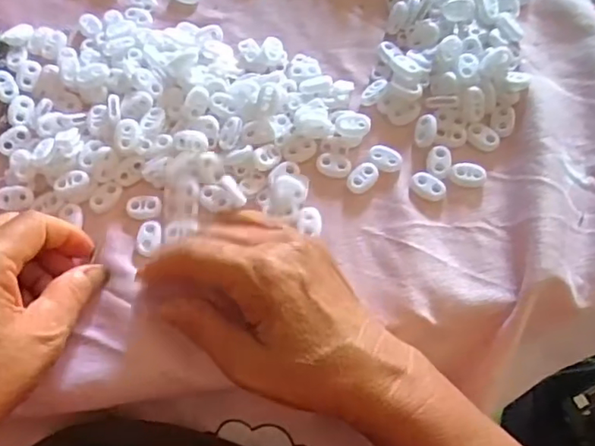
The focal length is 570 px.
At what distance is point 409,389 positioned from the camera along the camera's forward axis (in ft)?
0.902

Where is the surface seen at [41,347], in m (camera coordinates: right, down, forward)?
(-0.126, 0.061, 0.281)

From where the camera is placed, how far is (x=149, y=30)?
0.393m

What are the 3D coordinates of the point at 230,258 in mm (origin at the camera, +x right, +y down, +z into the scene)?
(-32, 17, 274)

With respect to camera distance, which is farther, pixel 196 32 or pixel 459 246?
pixel 196 32

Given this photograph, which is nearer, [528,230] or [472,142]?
[528,230]

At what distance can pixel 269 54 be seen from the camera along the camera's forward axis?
1.264 ft

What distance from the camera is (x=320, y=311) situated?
0.274 metres

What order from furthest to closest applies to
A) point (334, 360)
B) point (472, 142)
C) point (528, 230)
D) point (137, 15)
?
point (137, 15), point (472, 142), point (528, 230), point (334, 360)

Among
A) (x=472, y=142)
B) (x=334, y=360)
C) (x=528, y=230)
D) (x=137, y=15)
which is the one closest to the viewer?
(x=334, y=360)

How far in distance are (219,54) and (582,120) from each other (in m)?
0.243

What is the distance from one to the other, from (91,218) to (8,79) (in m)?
0.121

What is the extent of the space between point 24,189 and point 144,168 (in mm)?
76

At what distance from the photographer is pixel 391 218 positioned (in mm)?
350

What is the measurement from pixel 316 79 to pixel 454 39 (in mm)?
93

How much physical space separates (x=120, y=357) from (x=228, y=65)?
0.201m

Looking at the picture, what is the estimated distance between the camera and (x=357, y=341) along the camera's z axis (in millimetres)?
277

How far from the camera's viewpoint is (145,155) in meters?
0.359

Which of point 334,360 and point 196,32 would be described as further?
point 196,32

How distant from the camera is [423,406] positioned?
10.62 inches

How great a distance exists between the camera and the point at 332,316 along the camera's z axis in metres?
0.277

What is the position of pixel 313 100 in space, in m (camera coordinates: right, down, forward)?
(0.010, -0.080, 0.371)

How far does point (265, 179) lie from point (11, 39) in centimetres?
21.3
